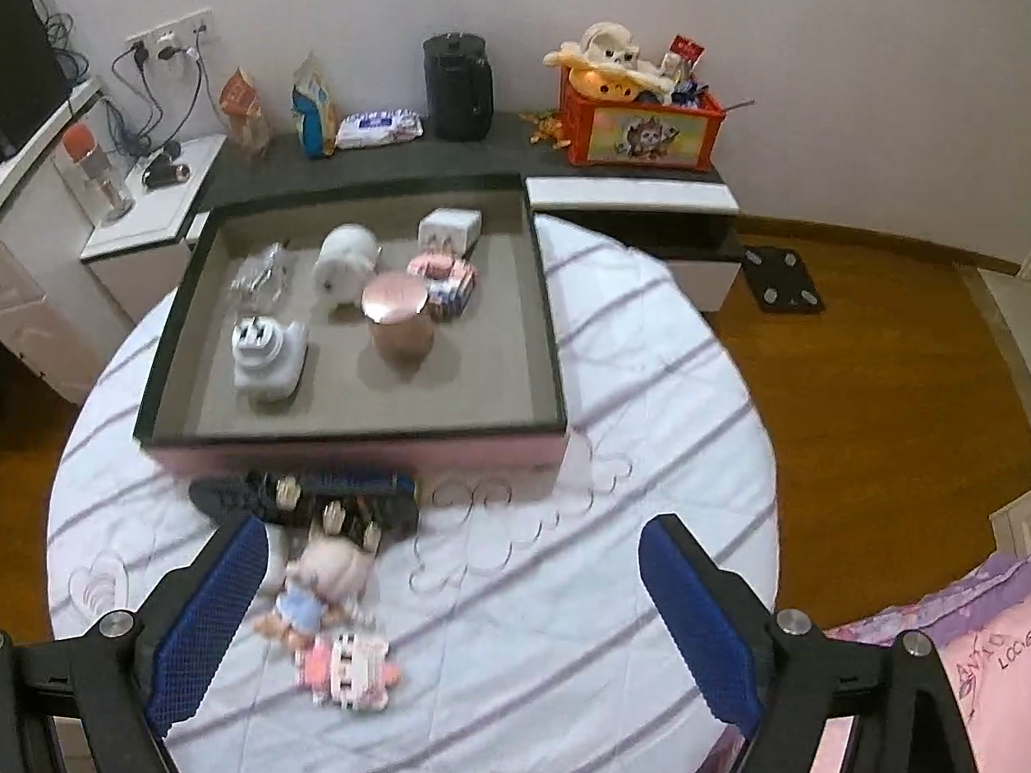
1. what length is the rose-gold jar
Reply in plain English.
It's about 6.2 cm long.
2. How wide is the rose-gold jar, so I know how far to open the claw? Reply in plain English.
I'd put it at 3.9 cm.
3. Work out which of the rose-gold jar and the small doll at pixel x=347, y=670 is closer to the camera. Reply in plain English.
The closer one is the small doll.
